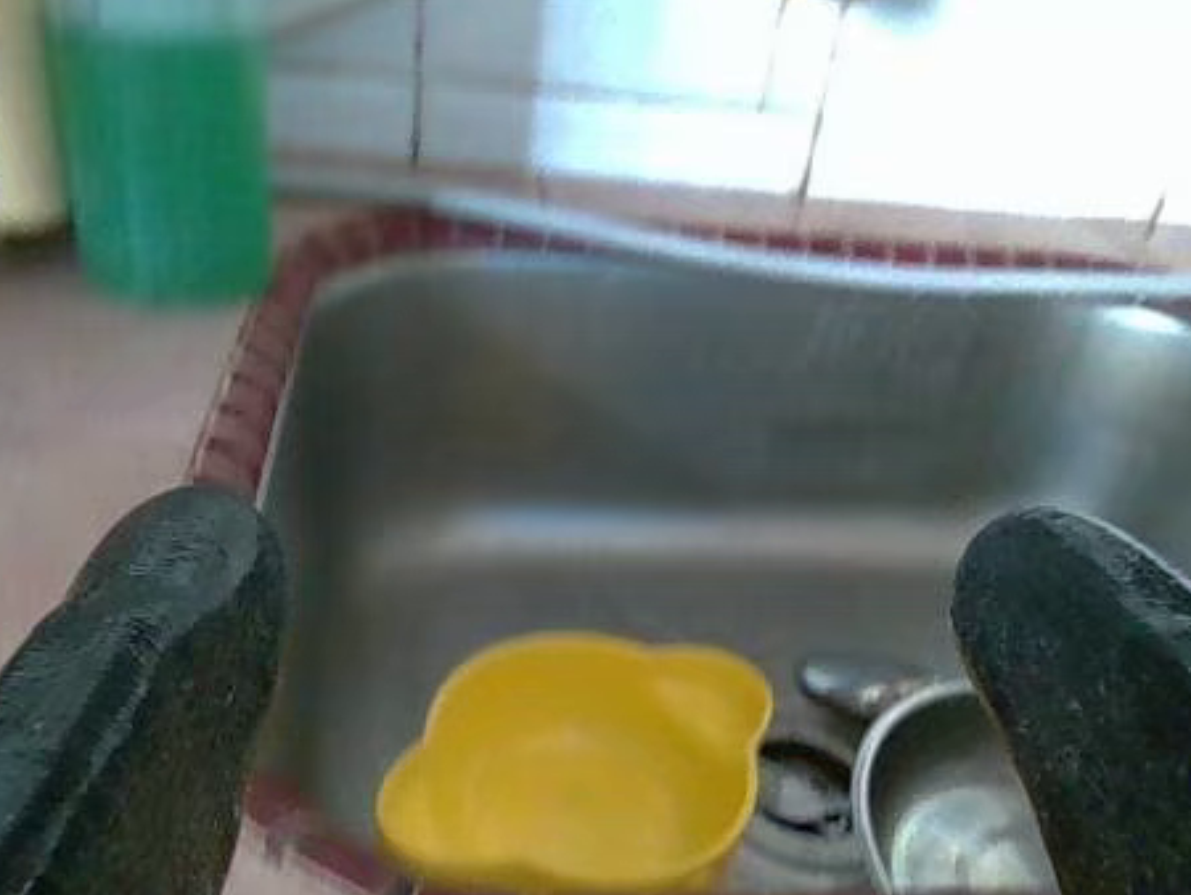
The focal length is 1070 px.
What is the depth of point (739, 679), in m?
0.38
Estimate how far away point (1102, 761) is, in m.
0.08
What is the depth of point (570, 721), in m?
0.38
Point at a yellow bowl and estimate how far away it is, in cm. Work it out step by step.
Location: (567, 769)
Edges: (410, 748), (757, 788)
Span in pixels = √((757 − 410)² + (788 − 748)²) = 349 px
Real span ≈ 11.0 cm
Depth = focal length × real span / span in pixels = 1070 × 11.0 / 349 = 33.7 cm
